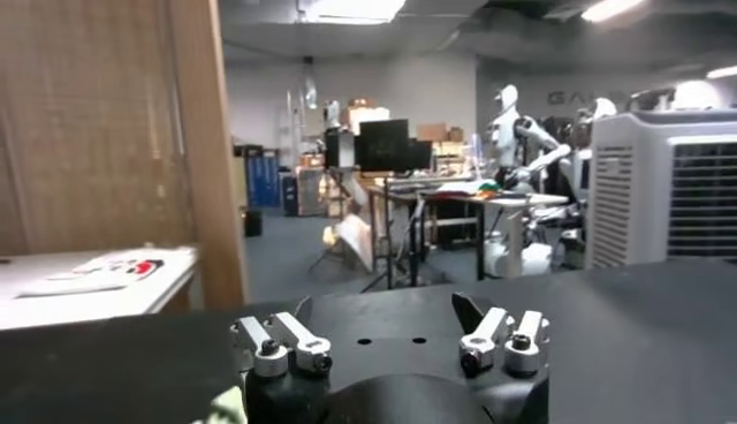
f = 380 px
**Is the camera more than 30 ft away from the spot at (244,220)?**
no

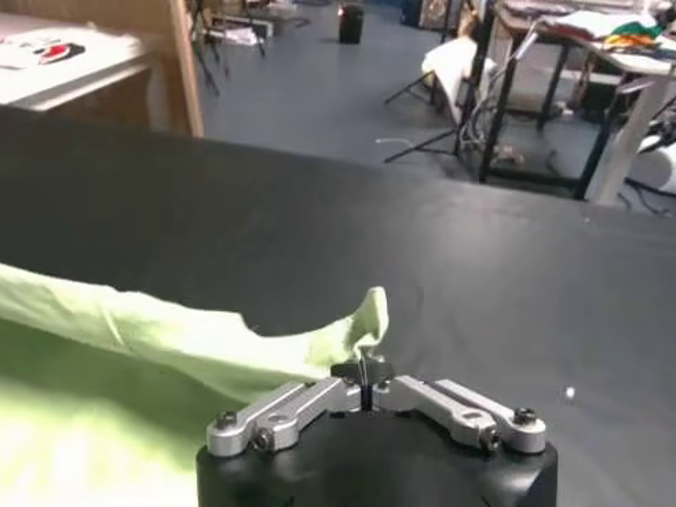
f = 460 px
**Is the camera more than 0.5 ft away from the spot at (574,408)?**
yes

